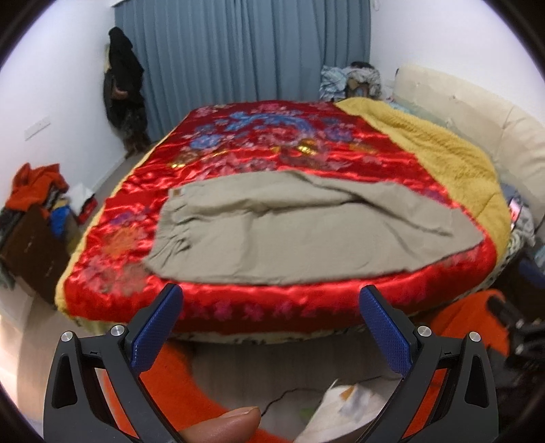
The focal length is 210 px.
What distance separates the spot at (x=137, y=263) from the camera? Approx. 389 mm.
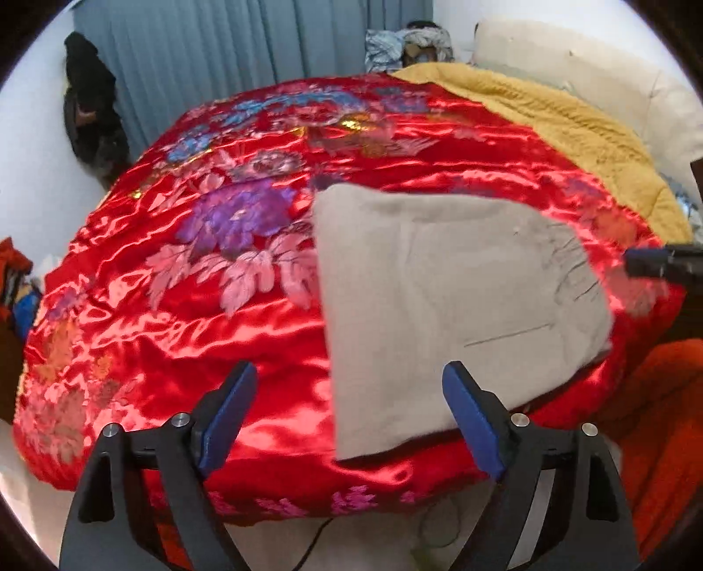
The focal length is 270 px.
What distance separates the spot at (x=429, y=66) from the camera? Approx. 1064 mm.
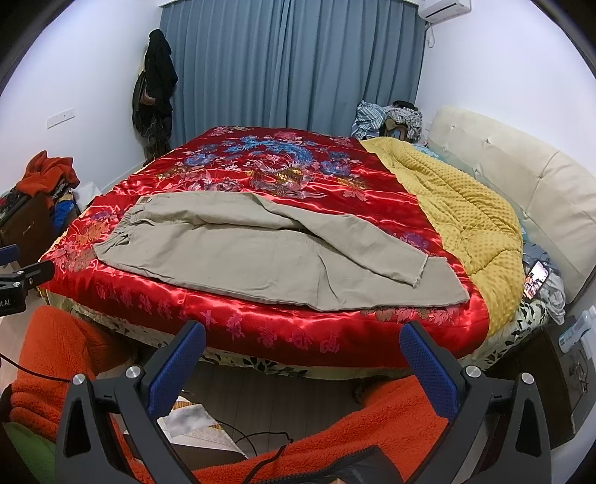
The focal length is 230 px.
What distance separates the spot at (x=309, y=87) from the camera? Approx. 1943 mm.
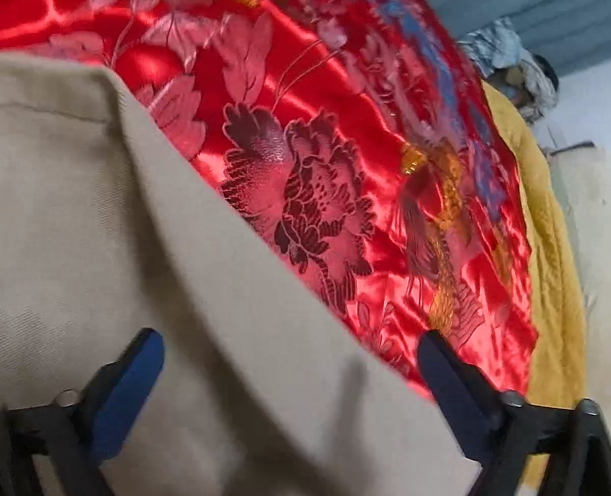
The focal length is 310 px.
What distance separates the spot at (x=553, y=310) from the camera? Approx. 704 mm.
